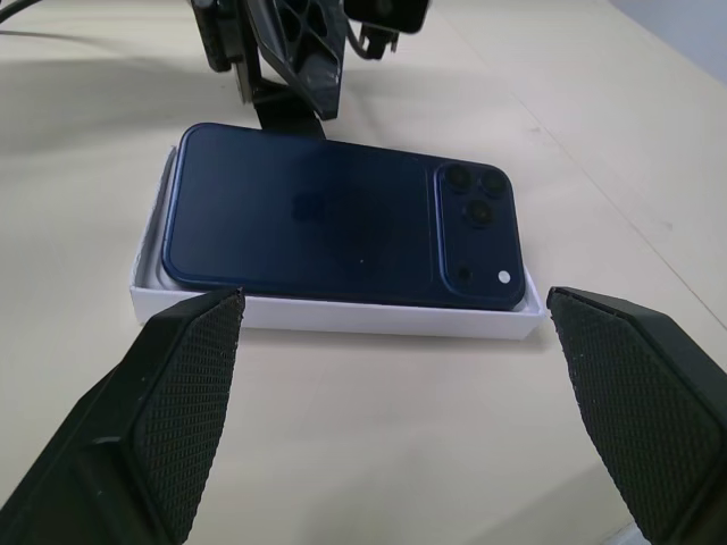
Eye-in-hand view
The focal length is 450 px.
Q: Of the surface at (275, 302) and the surface at (467, 273), which is a longer way from the camera?
A) the surface at (467, 273) B) the surface at (275, 302)
A: A) the surface at (467, 273)
Q: If you measured straight from the surface at (484, 324) to the surface at (503, 196) with a ruler, what would you get?
A) 70 mm B) 46 mm
A: A) 70 mm
Q: I'd like the distance from the camera to the surface at (484, 324).
A) 44 mm B) 415 mm C) 93 mm D) 197 mm
A: D) 197 mm
Q: the surface at (198, 131) further than 400 mm from cam
A) No B) Yes
A: A) No
Q: As seen in the photo, which lies farther from the camera: the surface at (544, 239) or the surface at (503, 196)?
A) the surface at (503, 196) B) the surface at (544, 239)
A: B) the surface at (544, 239)
